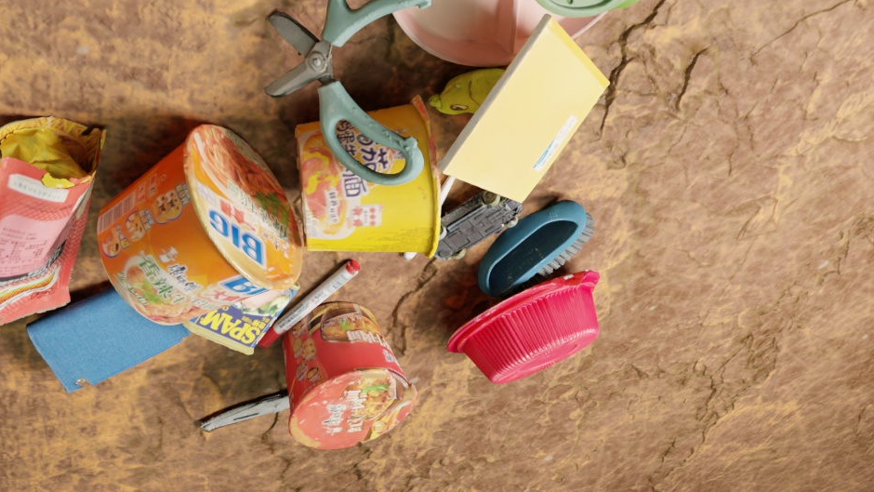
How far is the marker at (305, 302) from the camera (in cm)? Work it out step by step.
Edge pixels: (258, 344), (357, 262)
True size across the view ≈ 13.7 cm
Size in the image = √((357 − 258)² + (344 − 262)²) = 129 px
Focal length ≈ 850 px
Distance from the camera = focal length × true size ÷ size in the image = 850 × 13.7 ÷ 129 = 90.3 cm
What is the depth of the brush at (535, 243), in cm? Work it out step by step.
Edge pixels: (477, 282), (588, 214)
True size across the view ≈ 13.9 cm
Size in the image = √((588 − 477)² + (282 − 214)²) = 130 px
Distance from the camera = focal length × true size ÷ size in the image = 850 × 13.9 ÷ 130 = 90.9 cm
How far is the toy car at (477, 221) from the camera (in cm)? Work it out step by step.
Edge pixels: (434, 256), (521, 203)
True size across the view ≈ 10.3 cm
Size in the image = √((521 − 434)² + (256 − 203)²) = 102 px
Distance from the camera = focal length × true size ÷ size in the image = 850 × 10.3 ÷ 102 = 85.8 cm
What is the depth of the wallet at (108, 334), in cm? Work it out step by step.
Edge pixels: (63, 386), (187, 329)
True size across the view ≈ 13.3 cm
Size in the image = √((187 − 63)² + (386 − 329)²) = 136 px
Distance from the camera = focal length × true size ÷ size in the image = 850 × 13.3 ÷ 136 = 83.1 cm
